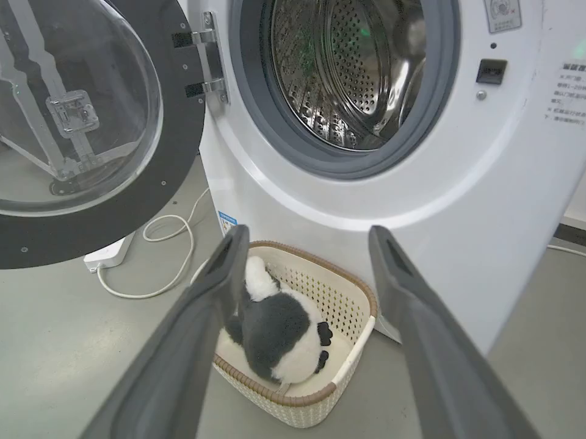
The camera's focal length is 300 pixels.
Find a door. Give the pixel, then the depth in cm. Write 'not visible' for anything that's not in the picture. Answer: <173, 182>, 54.2 cm
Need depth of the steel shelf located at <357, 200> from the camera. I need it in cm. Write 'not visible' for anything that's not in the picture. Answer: not visible
